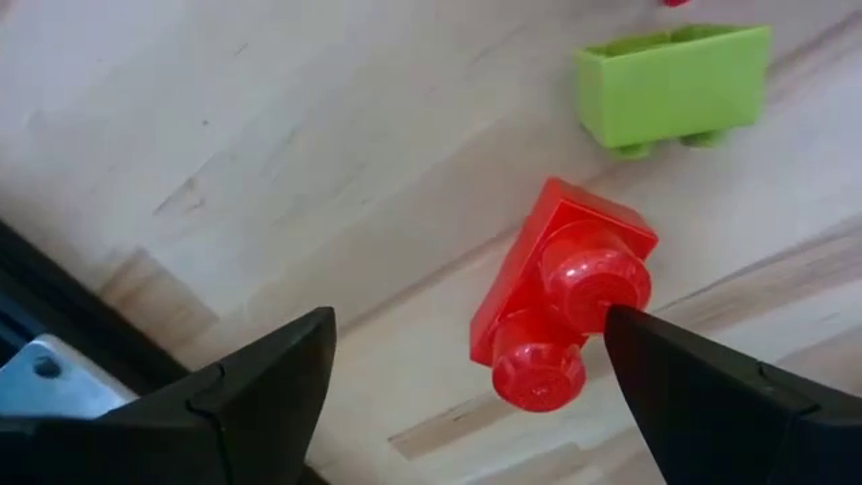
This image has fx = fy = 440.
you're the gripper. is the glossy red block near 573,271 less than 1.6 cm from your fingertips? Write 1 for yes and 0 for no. 0
